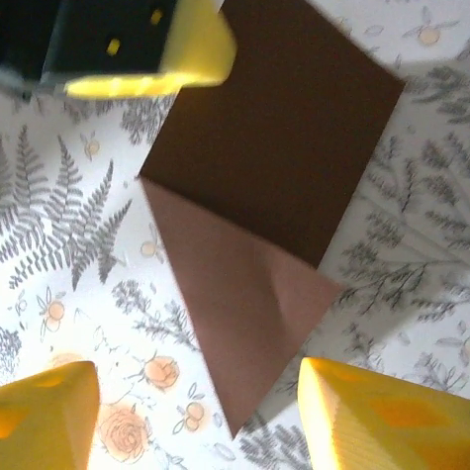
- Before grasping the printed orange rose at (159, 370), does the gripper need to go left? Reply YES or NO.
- YES
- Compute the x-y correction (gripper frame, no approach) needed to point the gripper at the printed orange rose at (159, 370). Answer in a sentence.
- Aligning the claw with the printed orange rose at (159, 370) in the gripper's frame takes 1.9 centimeters left and 8.0 centimeters down.
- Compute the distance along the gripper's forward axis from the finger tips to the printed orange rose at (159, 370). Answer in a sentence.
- Ignoring sideways offset, the printed orange rose at (159, 370) is ahead of the fingertips along the gripper's pointing direction by 8.4 centimeters.
